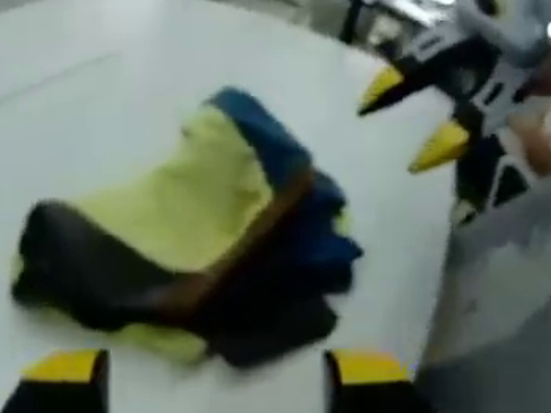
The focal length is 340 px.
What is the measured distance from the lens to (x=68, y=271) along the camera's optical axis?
0.544 ft

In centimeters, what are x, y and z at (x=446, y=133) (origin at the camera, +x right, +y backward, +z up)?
(12.4, -21.5, 5.1)

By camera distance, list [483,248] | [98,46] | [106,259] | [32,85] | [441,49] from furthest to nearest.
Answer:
[98,46], [32,85], [483,248], [441,49], [106,259]

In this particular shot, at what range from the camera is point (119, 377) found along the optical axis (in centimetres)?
17.8

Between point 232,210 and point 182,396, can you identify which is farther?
point 232,210

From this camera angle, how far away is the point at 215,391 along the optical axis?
190 millimetres

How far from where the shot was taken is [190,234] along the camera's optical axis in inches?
8.90

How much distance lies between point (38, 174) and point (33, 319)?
15.9cm

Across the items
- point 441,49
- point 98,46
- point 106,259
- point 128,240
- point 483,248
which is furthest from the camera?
point 98,46

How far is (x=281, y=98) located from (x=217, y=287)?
348 mm

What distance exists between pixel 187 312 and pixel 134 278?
0.037m

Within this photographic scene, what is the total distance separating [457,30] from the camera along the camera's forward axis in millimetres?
222

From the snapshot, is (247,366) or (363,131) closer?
(247,366)

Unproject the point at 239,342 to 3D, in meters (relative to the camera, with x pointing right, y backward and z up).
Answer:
(-0.021, -0.198, -0.086)

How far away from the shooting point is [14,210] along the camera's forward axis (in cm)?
23.5

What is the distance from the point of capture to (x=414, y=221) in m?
0.357

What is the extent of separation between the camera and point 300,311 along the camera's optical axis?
237mm

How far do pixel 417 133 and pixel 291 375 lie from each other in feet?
1.456

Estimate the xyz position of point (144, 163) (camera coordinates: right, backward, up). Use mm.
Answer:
(-130, -315, 44)

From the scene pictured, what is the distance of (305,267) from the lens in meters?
0.239

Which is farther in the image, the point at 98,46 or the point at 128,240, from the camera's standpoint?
the point at 98,46

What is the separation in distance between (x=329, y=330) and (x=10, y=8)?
251.1cm

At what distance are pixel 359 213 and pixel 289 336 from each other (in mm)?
164
